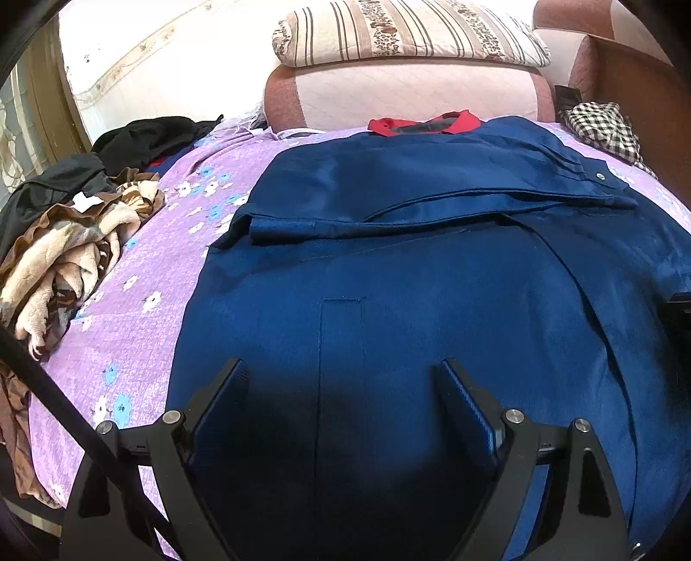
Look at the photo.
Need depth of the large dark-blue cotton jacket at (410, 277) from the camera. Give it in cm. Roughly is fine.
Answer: 15
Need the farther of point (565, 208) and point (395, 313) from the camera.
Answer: point (565, 208)
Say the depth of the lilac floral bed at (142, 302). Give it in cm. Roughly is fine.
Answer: 21
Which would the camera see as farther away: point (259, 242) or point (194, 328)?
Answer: point (259, 242)
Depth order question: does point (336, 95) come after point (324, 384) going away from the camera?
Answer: yes
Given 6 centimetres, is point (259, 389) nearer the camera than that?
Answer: no
